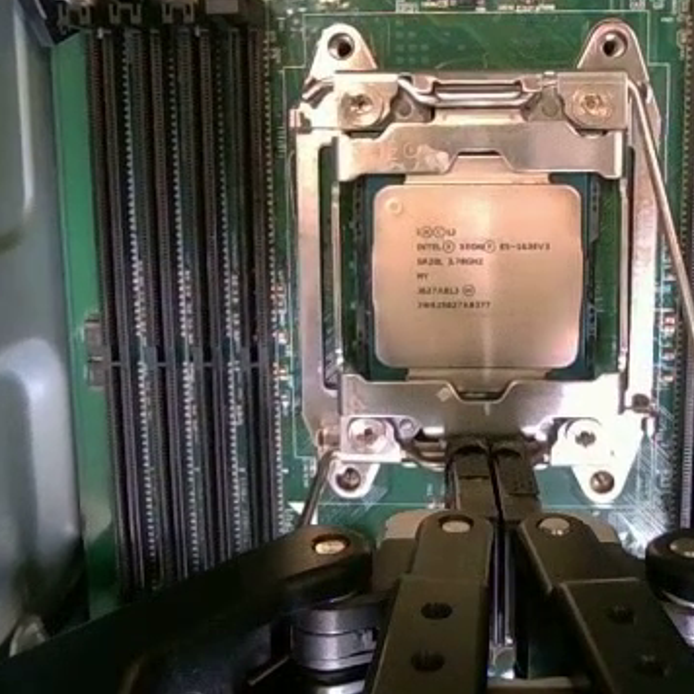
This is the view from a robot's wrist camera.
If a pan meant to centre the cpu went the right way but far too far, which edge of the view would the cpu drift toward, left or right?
left
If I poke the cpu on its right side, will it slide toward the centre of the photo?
yes
